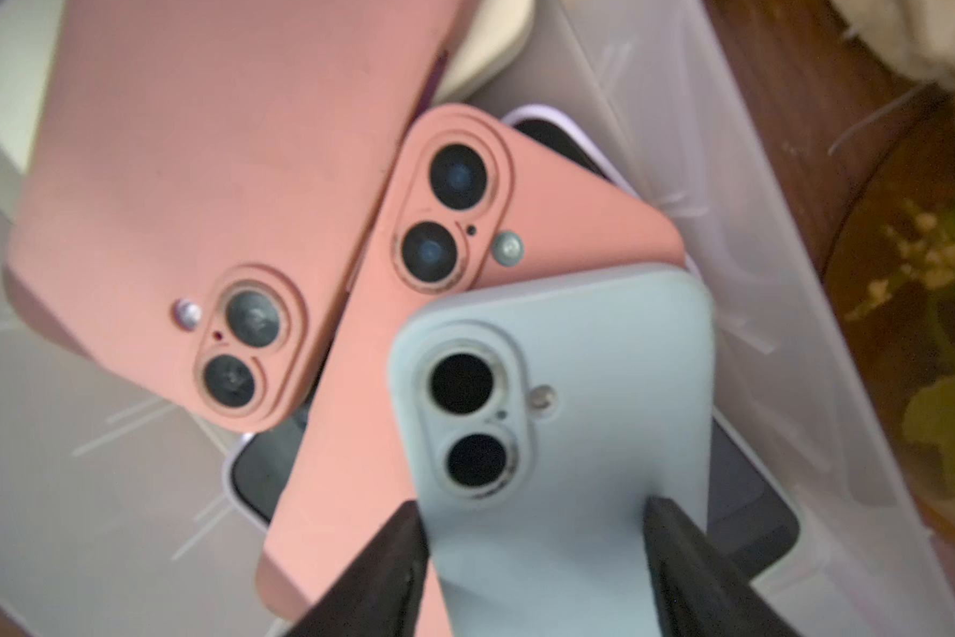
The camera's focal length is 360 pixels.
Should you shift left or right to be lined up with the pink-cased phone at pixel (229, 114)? Left
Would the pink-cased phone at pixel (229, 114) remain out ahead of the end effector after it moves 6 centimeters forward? Nope
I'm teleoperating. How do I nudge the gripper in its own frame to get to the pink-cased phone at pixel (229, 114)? Left by 7.3 centimeters, up by 9.0 centimeters and forward by 3.9 centimeters
